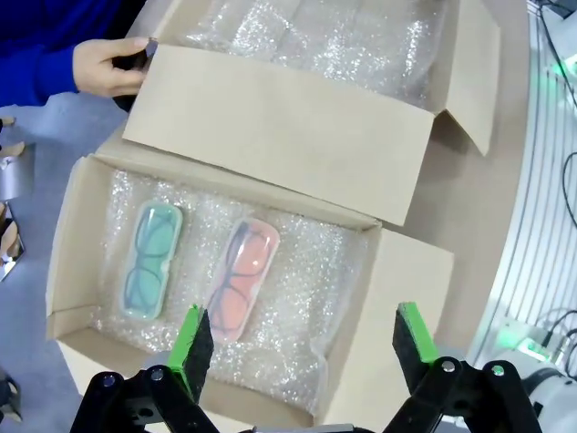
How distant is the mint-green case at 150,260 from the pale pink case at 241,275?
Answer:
13.0 cm
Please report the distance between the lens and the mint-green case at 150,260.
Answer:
42.7 cm
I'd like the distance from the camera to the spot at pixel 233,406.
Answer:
36.4 cm
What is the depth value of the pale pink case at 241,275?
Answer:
42.1 cm
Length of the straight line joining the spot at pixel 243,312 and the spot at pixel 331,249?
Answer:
14.0 cm
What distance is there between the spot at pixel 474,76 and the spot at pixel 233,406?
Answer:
52.4 cm
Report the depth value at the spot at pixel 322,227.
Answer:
42.0 cm
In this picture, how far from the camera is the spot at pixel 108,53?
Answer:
36.8 cm
